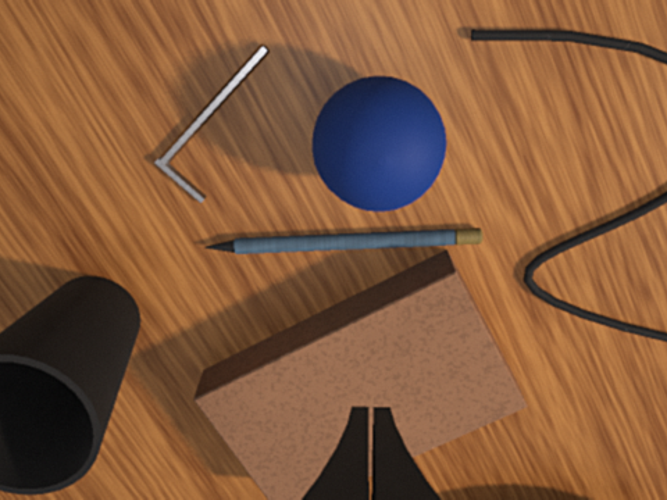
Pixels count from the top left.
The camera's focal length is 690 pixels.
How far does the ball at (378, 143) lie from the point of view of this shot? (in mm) about 264 mm
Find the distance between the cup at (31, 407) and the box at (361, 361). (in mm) about 152 mm
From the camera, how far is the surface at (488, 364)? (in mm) about 331 mm
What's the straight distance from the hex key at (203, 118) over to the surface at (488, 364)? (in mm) about 177 mm
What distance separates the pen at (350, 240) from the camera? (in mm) about 331 mm
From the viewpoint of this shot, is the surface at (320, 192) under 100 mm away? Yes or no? no
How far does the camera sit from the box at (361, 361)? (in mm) about 331 mm
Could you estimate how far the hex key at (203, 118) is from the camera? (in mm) about 313 mm
